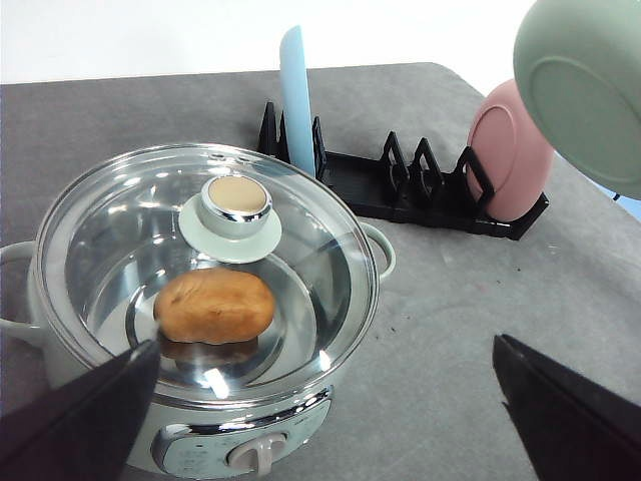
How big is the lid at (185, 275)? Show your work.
Physical span ≈ 23.6 cm
Edge pixels: (36, 275), (376, 275)
Span in pixels = 376 − 36 = 340 px
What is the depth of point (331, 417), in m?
0.423
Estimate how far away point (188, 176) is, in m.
0.398
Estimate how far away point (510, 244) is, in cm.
69.4
